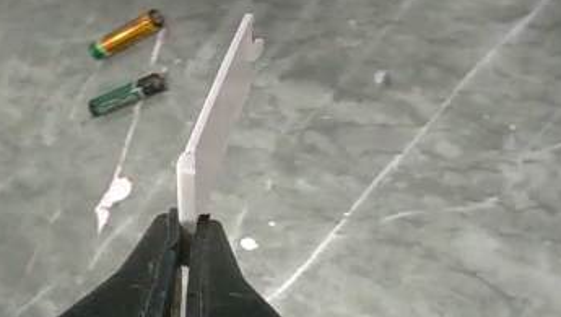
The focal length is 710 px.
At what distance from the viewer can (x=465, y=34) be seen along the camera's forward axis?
0.933 ft

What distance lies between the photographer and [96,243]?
36.5 cm

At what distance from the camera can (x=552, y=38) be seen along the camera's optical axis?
270 millimetres

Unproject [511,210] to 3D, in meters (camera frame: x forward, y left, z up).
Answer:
(0.274, -0.086, -0.019)

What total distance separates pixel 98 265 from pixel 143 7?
0.447ft

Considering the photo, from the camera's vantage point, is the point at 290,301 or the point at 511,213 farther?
the point at 290,301

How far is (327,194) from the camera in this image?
1.008 feet

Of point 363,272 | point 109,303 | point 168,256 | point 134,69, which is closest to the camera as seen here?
point 109,303

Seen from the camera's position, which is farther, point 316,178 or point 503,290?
point 316,178

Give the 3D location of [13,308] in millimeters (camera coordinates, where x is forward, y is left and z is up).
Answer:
(390, 152, -85)

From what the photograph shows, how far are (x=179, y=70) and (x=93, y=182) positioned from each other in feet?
0.256

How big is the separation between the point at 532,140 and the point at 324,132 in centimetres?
8.4

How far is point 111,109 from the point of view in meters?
0.358

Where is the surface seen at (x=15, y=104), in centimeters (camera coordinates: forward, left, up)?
(39.6, 15.4, 3.1)

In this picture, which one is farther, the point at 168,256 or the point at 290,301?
the point at 290,301

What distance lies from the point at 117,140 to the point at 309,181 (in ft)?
0.361

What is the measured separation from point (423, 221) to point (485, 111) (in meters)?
0.049

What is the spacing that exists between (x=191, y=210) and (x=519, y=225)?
0.172 m

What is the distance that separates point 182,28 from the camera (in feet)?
1.133

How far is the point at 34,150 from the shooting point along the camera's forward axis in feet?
1.271

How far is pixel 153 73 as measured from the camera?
1.135ft

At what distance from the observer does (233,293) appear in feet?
0.329

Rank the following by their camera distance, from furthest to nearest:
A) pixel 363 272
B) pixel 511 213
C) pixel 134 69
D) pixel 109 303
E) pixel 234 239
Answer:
pixel 134 69 → pixel 234 239 → pixel 363 272 → pixel 511 213 → pixel 109 303
